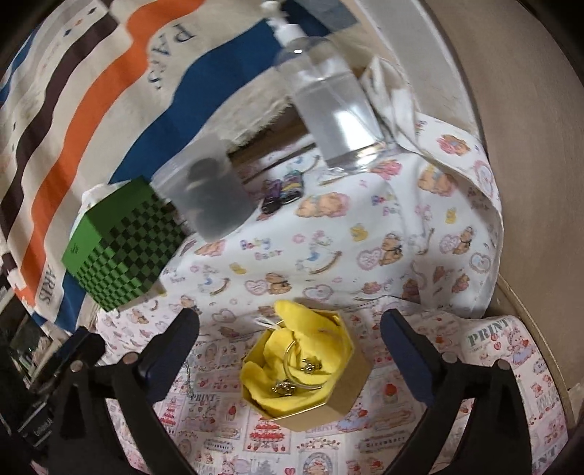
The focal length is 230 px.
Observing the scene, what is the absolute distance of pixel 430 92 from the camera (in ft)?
0.544

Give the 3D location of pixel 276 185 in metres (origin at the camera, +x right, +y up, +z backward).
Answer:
(-0.018, 0.075, -0.265)

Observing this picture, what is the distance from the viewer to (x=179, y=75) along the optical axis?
7.13 inches

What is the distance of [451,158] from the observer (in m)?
0.147

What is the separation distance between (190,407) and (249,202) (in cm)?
28.8

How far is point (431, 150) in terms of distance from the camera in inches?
6.09

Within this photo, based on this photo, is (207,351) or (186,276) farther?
(207,351)

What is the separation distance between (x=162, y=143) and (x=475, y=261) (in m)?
0.451

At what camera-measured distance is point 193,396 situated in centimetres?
24.3

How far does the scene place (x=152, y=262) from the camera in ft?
0.865

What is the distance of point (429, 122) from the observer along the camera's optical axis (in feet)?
0.568

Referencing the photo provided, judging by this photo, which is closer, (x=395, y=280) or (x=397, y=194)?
(x=397, y=194)

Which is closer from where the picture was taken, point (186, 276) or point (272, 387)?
point (272, 387)

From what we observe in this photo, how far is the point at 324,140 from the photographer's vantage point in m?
0.216

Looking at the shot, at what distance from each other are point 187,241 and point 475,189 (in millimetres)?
372

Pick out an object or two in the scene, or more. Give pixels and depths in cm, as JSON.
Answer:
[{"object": "printed cloth", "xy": [329, 256], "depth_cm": 21.6}, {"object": "hexagonal gold box", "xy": [310, 369], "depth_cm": 19.2}]

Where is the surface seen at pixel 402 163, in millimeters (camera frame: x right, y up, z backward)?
(97, 72, -168)

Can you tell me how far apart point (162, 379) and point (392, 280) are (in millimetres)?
238
